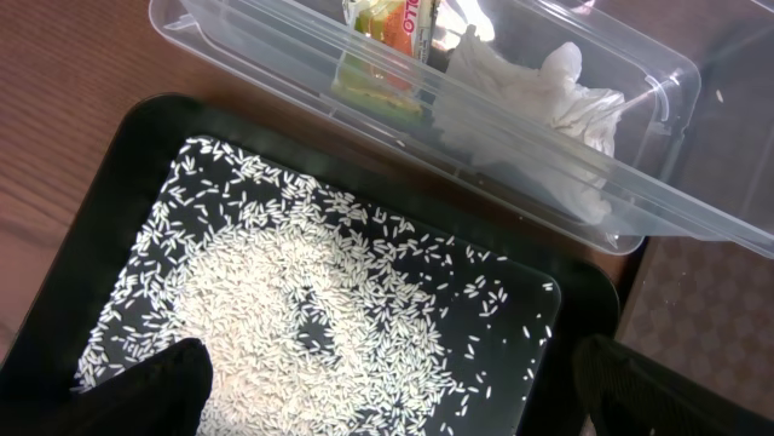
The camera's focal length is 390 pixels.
| the white tissue offset from gripper (L/R) | 3.3 inches to the right |
| end effector lateral offset to the black tray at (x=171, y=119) | 4.6 inches to the left |
| the white tissue along-axis offset from fingertips | 5.9 inches |
| estimated depth of the black tray | 8.3 inches |
| vertical fingertip jog to the white tissue in wrist frame | 1.6 inches up |
